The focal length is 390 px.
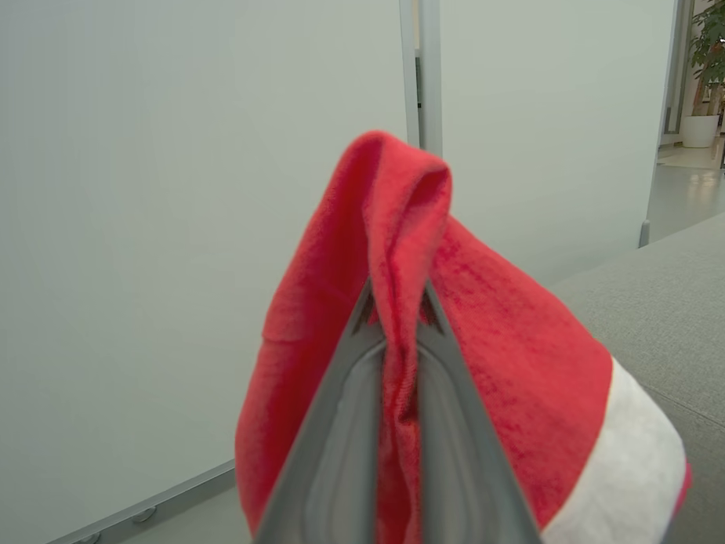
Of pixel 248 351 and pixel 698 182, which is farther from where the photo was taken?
pixel 698 182

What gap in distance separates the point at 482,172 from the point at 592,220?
1.559 ft

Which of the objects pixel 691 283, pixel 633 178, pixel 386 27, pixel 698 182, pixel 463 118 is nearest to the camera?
pixel 691 283

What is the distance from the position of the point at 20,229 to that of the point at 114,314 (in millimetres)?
148

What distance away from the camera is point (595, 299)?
52.8cm

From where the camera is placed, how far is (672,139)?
3.828 m

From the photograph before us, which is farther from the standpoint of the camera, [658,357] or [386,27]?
[386,27]

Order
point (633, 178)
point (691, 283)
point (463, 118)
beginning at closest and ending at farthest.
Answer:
point (691, 283) → point (463, 118) → point (633, 178)

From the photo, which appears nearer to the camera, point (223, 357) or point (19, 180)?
point (19, 180)

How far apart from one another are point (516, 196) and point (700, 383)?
575 millimetres

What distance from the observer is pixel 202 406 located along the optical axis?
635 millimetres

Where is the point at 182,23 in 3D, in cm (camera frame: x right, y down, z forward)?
(-22.4, -31.0, 47.3)

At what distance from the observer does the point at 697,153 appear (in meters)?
3.643

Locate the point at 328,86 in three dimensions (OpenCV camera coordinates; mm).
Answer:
(-52, -288, 591)

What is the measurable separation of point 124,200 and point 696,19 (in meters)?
5.181

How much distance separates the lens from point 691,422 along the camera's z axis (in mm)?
355

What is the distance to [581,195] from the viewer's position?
99.0 centimetres

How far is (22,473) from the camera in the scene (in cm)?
52.9

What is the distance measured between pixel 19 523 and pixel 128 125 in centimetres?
56.9

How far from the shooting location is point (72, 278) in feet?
1.637

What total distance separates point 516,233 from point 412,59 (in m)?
0.470

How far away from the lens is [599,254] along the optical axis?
3.644 feet

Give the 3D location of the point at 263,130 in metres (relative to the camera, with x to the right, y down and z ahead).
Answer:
(-0.143, -0.206, 0.563)
